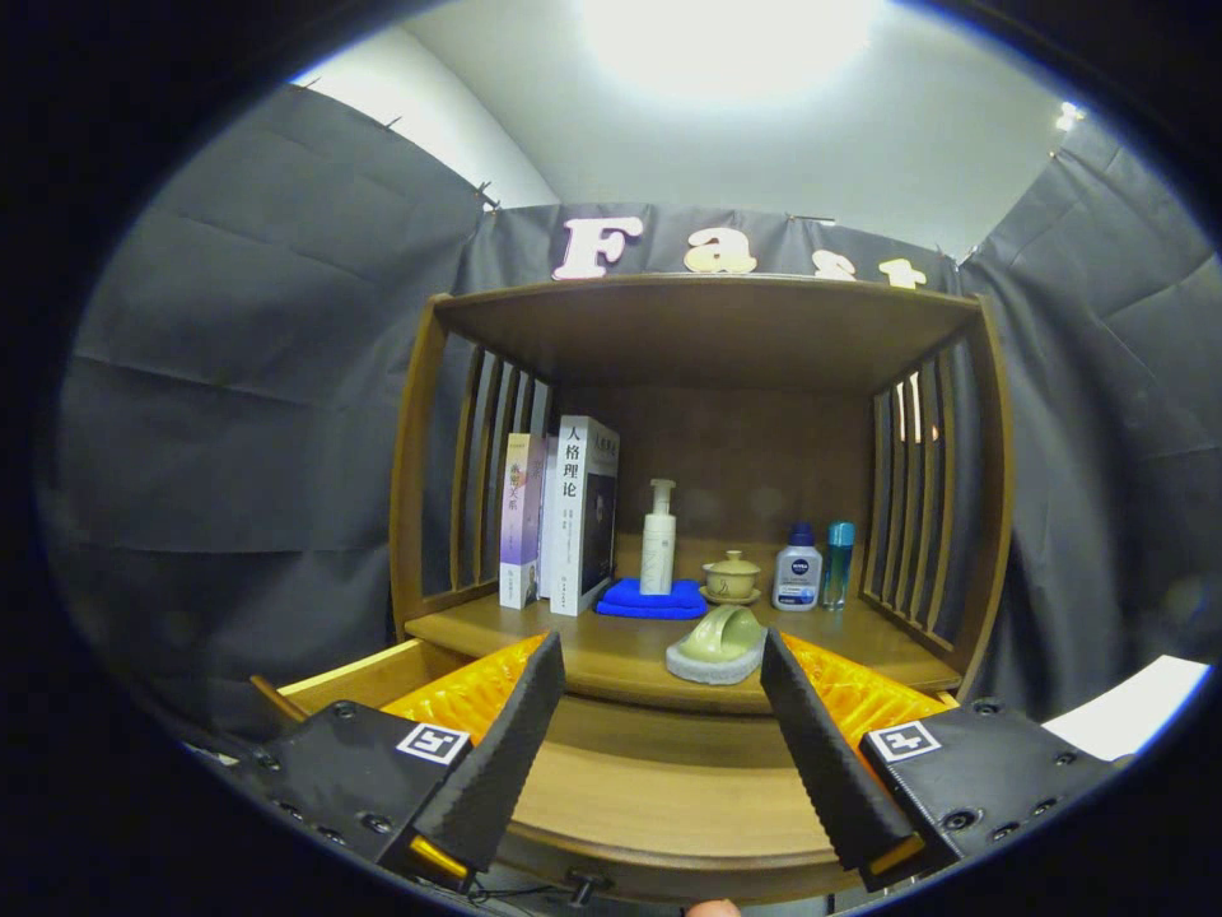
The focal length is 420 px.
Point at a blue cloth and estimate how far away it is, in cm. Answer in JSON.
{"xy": [623, 603], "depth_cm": 48.2}
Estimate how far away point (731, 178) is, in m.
2.113
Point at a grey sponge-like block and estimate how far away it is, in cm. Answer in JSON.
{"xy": [713, 673], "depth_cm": 29.7}
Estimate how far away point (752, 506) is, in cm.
63.2
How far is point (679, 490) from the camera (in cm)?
65.2
